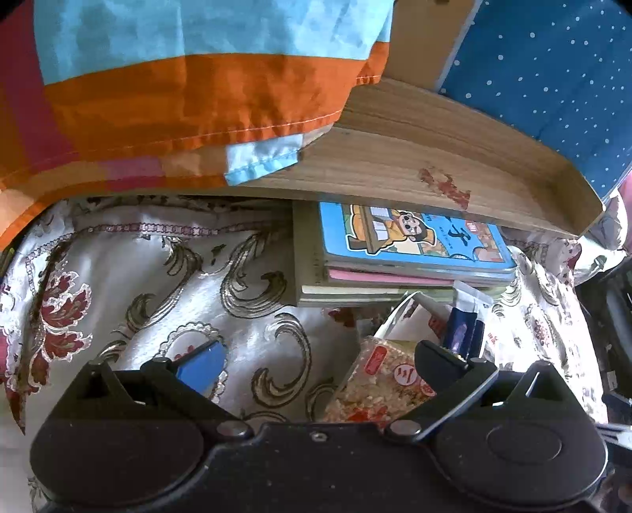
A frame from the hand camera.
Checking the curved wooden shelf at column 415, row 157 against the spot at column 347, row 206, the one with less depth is the spot at column 347, row 206.
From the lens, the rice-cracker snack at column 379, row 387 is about 7 inches away.
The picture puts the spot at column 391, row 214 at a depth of 10 inches.
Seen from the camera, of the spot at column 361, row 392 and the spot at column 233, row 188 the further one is the spot at column 233, row 188.
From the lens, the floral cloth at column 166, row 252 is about 10 inches away.
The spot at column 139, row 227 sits 9 inches from the camera.
